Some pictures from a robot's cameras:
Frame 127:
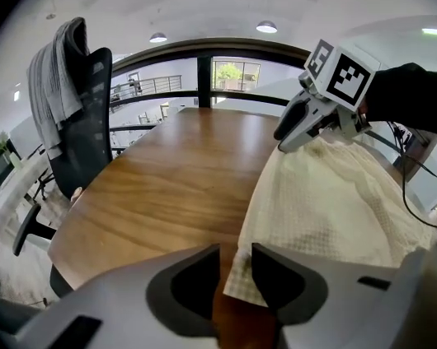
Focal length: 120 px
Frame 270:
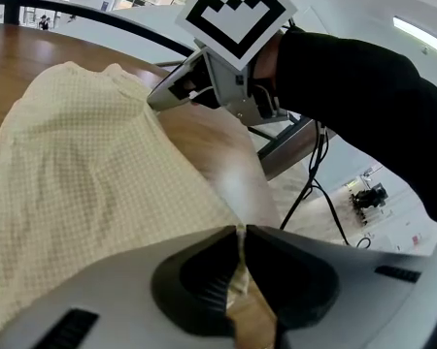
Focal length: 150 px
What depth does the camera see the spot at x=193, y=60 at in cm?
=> Approximately 10.8cm.
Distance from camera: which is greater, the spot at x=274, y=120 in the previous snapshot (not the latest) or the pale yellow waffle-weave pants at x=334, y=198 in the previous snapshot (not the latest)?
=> The spot at x=274, y=120 in the previous snapshot (not the latest).
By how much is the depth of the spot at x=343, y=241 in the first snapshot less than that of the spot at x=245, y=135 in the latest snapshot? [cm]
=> 30.6cm.
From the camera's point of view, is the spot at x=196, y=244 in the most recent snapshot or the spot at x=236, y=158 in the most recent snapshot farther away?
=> The spot at x=236, y=158 in the most recent snapshot.
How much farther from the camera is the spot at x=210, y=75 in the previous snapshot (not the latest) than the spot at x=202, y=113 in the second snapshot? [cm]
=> 13.5cm.
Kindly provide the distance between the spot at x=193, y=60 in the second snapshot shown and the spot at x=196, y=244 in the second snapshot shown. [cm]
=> Approximately 14.5cm.
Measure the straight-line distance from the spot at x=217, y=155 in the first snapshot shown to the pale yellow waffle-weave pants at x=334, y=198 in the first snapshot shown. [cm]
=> Approximately 21.1cm.
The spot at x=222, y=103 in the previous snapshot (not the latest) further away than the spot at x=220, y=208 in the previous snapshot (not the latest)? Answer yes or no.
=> Yes.
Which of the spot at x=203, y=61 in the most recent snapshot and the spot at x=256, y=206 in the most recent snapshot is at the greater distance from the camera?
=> The spot at x=256, y=206 in the most recent snapshot.
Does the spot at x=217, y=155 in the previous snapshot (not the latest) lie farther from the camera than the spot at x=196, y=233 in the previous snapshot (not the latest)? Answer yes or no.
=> Yes.
